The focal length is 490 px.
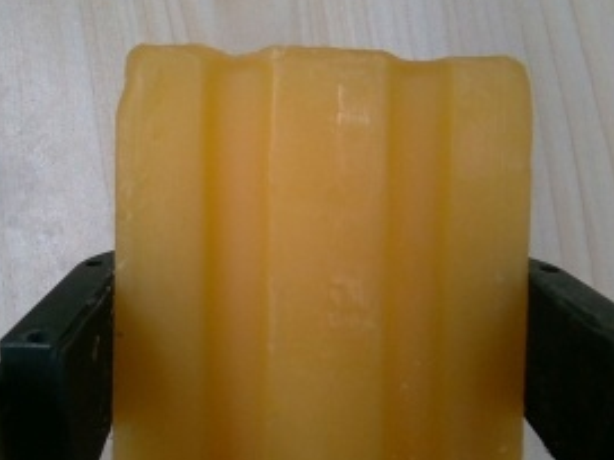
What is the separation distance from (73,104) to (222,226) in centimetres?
12.6

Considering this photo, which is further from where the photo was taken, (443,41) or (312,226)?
(443,41)

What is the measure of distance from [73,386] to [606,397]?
7.2cm

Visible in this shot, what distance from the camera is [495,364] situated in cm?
7.9

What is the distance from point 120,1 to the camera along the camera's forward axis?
0.176m

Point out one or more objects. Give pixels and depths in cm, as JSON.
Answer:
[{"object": "ridged yellow-orange lid", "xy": [323, 285], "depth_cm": 7.5}]

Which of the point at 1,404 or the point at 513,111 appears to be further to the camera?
the point at 513,111

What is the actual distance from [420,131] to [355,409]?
0.145 feet

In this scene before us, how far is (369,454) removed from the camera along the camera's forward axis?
0.248 feet

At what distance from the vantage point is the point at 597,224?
19.1 centimetres

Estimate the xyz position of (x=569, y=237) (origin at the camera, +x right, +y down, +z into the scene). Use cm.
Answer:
(9.6, 0.3, 18.9)

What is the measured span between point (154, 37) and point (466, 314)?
15.2cm

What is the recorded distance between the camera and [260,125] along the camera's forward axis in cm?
7.6

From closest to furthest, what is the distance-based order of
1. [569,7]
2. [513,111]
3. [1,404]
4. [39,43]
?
[1,404]
[513,111]
[39,43]
[569,7]

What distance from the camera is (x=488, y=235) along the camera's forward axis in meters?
0.079

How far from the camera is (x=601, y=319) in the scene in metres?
0.073

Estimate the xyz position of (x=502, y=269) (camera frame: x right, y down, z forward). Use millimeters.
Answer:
(30, 6, 80)

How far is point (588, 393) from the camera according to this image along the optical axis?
7.3 cm
